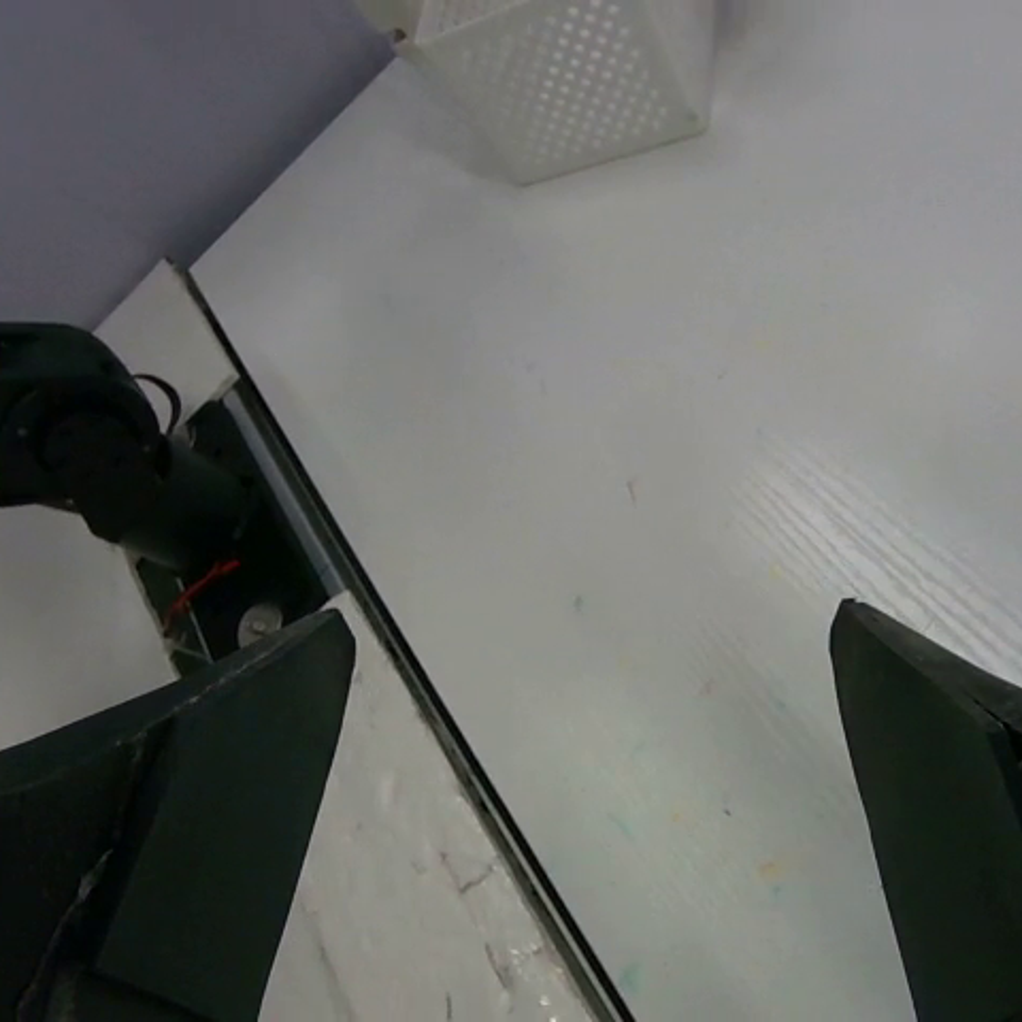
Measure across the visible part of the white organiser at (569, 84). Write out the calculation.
Physical span ≈ 13.5 cm
Opposite edges: (448, 91), (710, 91)
Span in the image = 710 - 448 = 262 px
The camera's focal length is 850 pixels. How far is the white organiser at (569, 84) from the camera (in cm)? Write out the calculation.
Distance from the camera = focal length · physical span / span in the image = 850 · 13.5 / 262 = 43.8 cm
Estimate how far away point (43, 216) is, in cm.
58.6
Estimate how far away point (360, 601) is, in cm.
42.5
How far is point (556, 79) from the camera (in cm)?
41.8
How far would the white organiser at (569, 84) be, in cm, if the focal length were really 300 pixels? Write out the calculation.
Distance from the camera = focal length · physical span / span in the image = 300 · 13.5 / 262 = 15.5 cm
